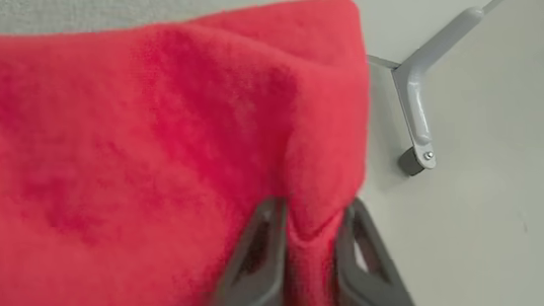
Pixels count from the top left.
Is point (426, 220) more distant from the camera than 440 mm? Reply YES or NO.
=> YES.
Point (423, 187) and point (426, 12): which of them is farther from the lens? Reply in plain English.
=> Of the two, point (423, 187) and point (426, 12), the farther is point (423, 187).
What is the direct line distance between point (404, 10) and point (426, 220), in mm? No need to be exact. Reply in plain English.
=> From point (404, 10) to point (426, 220) it is 398 mm.
